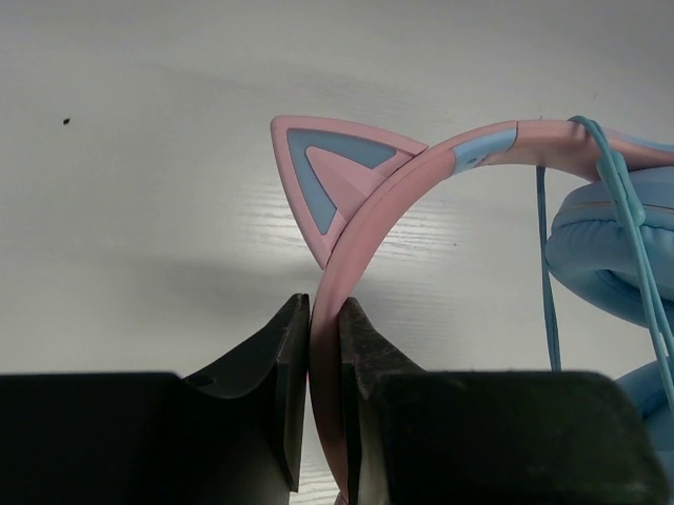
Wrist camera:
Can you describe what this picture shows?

A black gripper is closed around the pink band of a cat-ear headset with blue ear cushions, above a pale surface.

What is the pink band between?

The pink band is between the two black gripper jaws.

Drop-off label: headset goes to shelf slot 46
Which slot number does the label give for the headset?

Slot 46

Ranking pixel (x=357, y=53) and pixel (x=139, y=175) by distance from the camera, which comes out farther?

pixel (x=357, y=53)

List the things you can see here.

A pink headset with a cat ear and blue cushions, a blue cord, black gripper jaws and a pale surface.

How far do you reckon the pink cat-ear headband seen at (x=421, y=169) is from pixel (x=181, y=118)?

20.9 cm

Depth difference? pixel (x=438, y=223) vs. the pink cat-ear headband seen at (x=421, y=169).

19.6 cm

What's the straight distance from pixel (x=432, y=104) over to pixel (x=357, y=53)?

7.3 cm

